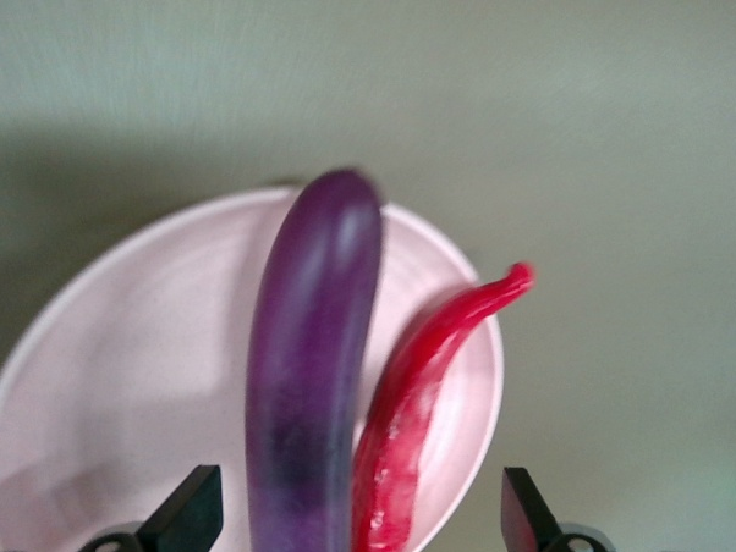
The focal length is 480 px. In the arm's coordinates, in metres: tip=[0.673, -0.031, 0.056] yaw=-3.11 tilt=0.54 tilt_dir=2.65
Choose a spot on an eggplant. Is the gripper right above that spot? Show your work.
Eggplant: pixel (306, 404)
Going straight down, the gripper lands at: (347, 453)
Gap right in the image ≈ -0.014 m
Gap up in the image ≈ 0.026 m
Image right, in the arm's axes = (cos(yaw), sin(yaw)) = (cos(-3.11), sin(-3.11)) = (-1.000, -0.032)
Image up, in the arm's axes = (-sin(yaw), cos(yaw)) = (0.032, -1.000)
Move = gap right · image right + gap up · image up = -0.014 · (-1.000, -0.032) + 0.026 · (0.032, -1.000) = (0.015, -0.026) m
New position = tip + move = (0.673, -0.031) + (0.015, -0.026) = (0.688, -0.057) m
Length of the move = √(0.015² + (-0.026)²) = 0.030 m
Lined up (within 0.02 m)? 0.030 ≥ 0.02, so no
